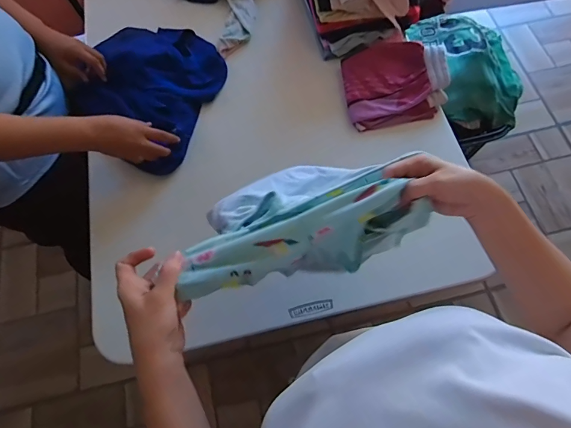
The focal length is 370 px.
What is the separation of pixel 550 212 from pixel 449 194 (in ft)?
4.657

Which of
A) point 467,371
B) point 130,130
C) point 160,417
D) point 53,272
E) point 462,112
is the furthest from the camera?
point 53,272

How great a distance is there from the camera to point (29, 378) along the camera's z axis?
4.102 ft

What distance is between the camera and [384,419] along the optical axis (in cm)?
24.1

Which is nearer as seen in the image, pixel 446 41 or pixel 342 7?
pixel 342 7

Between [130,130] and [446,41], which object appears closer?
[130,130]

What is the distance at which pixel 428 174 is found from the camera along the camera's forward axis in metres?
0.382

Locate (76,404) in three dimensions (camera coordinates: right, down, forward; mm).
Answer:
(-706, 643, 1248)

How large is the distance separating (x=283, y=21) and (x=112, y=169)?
1.761ft

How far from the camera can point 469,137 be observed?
1.131 meters

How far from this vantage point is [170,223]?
28.17 inches

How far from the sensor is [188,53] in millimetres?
837

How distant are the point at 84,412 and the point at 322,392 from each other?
4.318 feet

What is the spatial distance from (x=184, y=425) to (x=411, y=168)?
33.8 cm

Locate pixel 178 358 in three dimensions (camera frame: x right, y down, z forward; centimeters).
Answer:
(-10.0, 13.6, 34.4)

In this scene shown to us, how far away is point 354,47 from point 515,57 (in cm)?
140.8

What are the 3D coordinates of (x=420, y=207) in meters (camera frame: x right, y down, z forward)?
(0.140, -0.007, 0.376)

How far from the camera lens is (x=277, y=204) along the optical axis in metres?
0.429

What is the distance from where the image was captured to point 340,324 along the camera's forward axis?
1.284m

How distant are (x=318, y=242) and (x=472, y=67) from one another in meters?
0.930

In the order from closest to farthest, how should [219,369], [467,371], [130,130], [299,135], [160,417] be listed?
[467,371]
[160,417]
[130,130]
[299,135]
[219,369]

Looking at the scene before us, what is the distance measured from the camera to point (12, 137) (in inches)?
21.69

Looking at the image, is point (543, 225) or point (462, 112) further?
point (543, 225)
